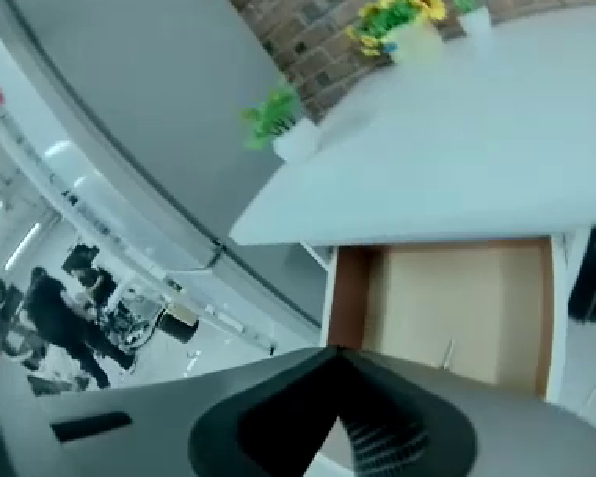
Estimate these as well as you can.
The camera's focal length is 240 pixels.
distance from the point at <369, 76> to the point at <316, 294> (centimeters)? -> 58.8 cm
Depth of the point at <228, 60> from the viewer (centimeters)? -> 48.7 cm
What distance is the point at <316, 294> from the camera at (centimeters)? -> 62.0 cm
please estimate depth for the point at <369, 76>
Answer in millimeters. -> 514 mm
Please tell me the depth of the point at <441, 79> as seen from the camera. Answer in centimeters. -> 24.2 cm
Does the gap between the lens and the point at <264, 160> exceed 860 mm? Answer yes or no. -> No
